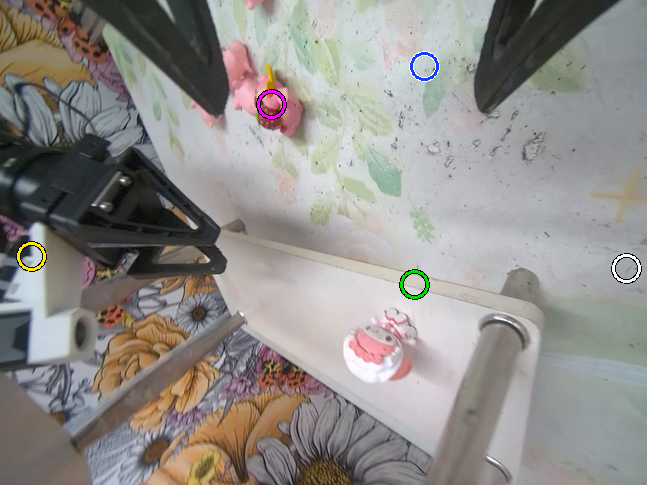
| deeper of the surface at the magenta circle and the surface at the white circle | surface at the magenta circle |
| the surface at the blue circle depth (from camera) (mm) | 202 |
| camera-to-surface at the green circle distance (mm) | 215 |
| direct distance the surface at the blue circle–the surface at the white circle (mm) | 191 |
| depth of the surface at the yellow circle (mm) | 199 |
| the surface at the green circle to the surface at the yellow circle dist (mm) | 267 |
